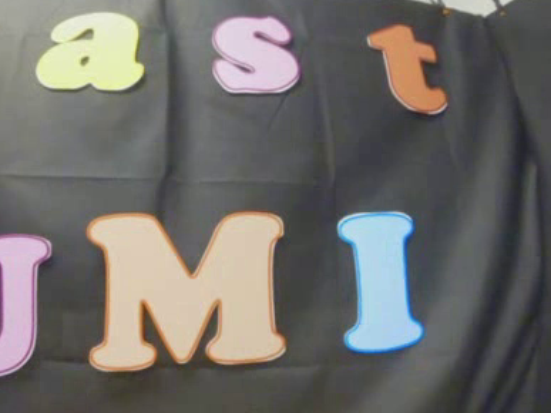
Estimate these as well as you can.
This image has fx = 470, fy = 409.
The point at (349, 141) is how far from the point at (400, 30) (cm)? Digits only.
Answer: 41.9
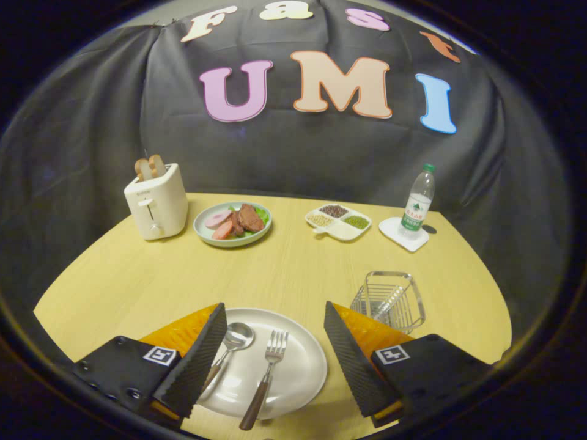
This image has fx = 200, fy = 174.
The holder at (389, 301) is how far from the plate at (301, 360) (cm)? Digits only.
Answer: 18.4
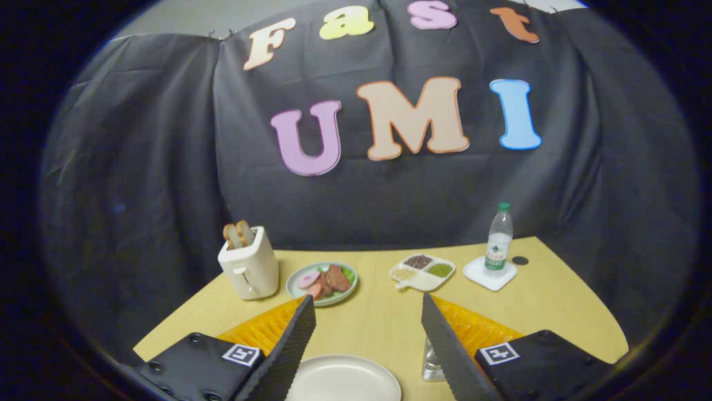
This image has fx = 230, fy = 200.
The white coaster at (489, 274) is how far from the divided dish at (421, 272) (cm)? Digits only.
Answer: 19.0
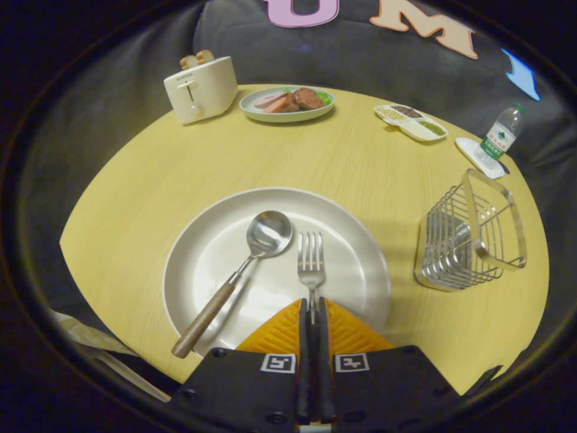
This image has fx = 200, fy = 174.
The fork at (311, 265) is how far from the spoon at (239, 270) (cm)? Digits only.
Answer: 7.2
